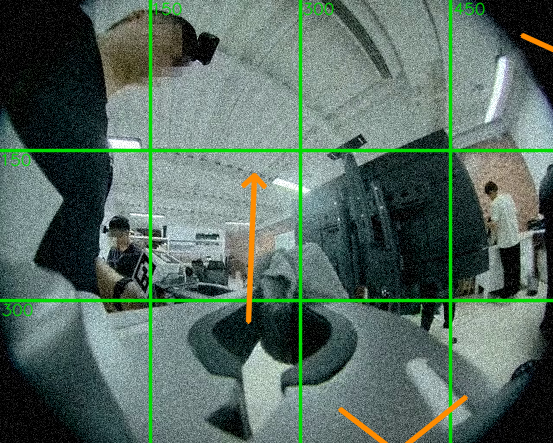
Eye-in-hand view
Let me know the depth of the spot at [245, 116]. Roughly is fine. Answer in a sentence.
Along the camera's viewing axis, the spot at [245, 116] is 1.4 m out.
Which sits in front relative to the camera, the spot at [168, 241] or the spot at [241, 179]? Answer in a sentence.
Depth-wise, of the spot at [168, 241] and the spot at [241, 179], the nearer is the spot at [241, 179].
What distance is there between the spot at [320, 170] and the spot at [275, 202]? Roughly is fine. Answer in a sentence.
The estimated distance from the spot at [275, 202] to the spot at [320, 170] is 2.0 m.
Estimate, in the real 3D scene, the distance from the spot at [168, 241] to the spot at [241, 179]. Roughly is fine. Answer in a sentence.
The 3D distance between the spot at [168, 241] and the spot at [241, 179] comes to 3.6 m.
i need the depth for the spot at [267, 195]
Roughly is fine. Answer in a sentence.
The estimated depth of the spot at [267, 195] from the camera is 3.8 m.
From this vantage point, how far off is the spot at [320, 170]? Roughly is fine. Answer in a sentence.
The camera sees the spot at [320, 170] at a depth of 2.7 m.
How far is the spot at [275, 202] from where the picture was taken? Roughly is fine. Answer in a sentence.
Seen from the camera, the spot at [275, 202] lies at a depth of 4.3 m.
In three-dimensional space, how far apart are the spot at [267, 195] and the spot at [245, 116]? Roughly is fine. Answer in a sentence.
The Euclidean distance from the spot at [267, 195] to the spot at [245, 116] measures 2.4 m.
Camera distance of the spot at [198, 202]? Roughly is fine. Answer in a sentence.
The camera is separated from the spot at [198, 202] by 3.4 m.
